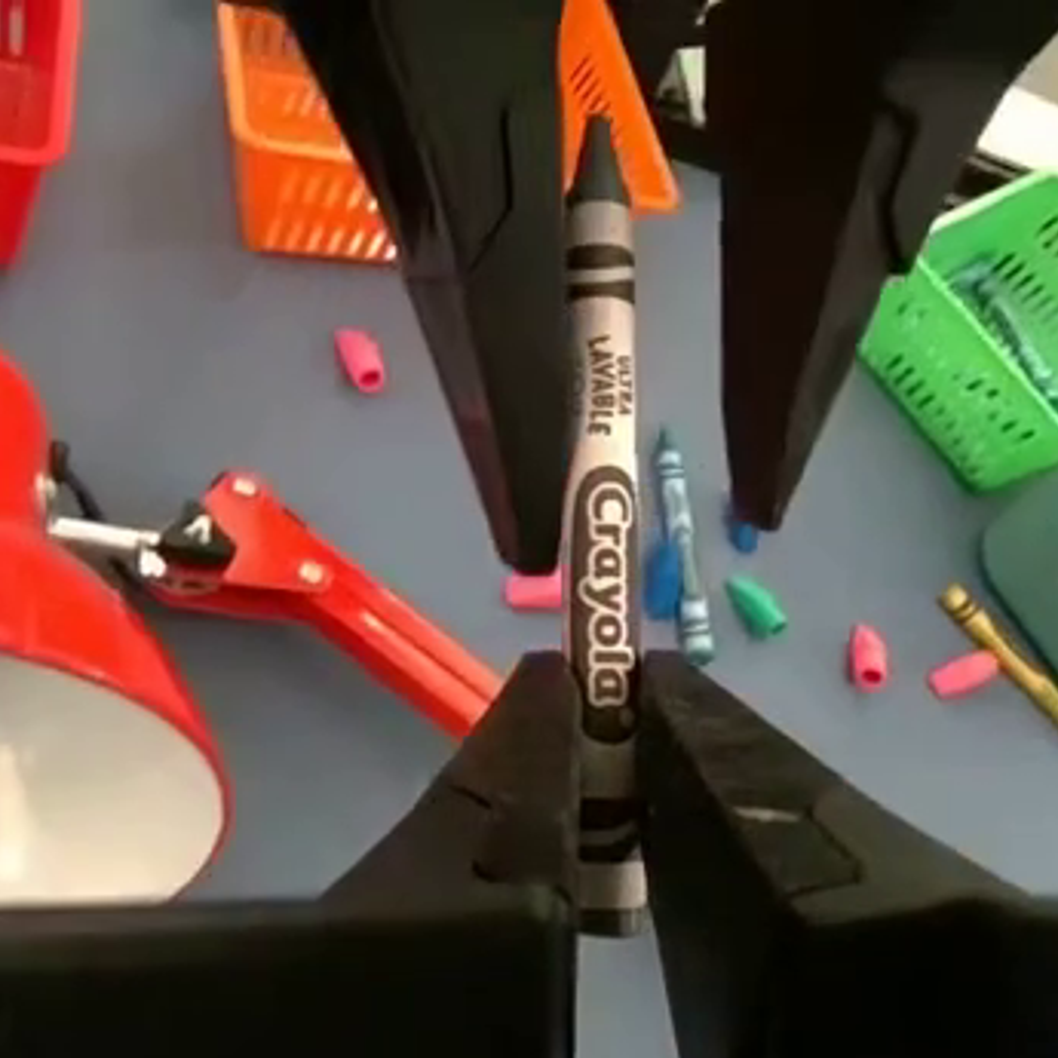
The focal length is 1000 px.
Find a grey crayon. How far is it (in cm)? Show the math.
Position in the image: (605, 501)
Opposite edges: (594, 118), (608, 933)
Size in the image = √((608 − 594)² + (933 − 118)²) = 815 px
Real size ≈ 8.8 cm
Distance from the camera = focal length × real size ÷ size in the image = 1000 × 8.8 ÷ 815 = 10.8 cm
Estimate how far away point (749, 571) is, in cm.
35.6
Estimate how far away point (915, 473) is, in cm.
41.8
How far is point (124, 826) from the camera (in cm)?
20.8
